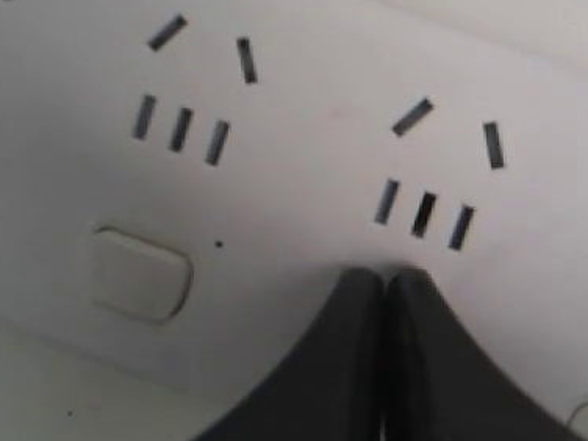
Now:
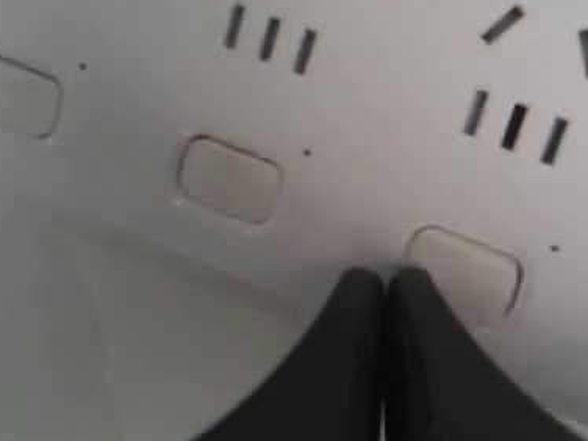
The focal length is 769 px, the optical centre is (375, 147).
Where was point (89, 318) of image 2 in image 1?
out of view
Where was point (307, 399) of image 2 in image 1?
on the gripper
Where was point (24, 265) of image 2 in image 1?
out of view
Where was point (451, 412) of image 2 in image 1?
on the gripper
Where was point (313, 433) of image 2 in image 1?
on the gripper
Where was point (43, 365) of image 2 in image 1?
out of view
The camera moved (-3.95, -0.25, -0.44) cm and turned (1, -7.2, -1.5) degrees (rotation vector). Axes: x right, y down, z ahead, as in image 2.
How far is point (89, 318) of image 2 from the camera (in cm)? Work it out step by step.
Match in image 1: out of view, so can't triangulate
Depth: about 15.7 cm
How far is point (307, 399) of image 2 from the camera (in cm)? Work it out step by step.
Match in image 1: it moves with the camera, so can't triangulate
Depth: about 7.8 cm
